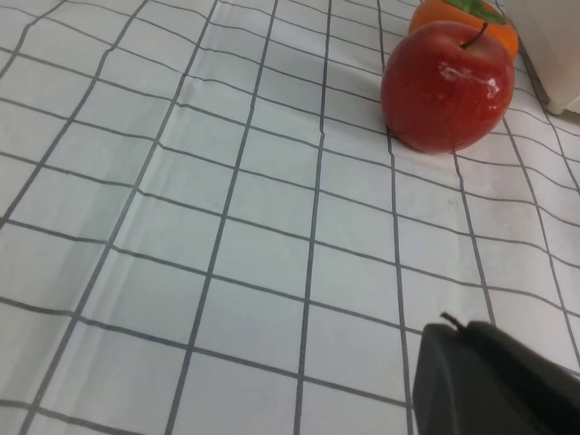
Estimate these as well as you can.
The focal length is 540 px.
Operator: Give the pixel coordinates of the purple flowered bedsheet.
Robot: No purple flowered bedsheet in view.
Operator: Can you see a red apple?
Robot: Yep.
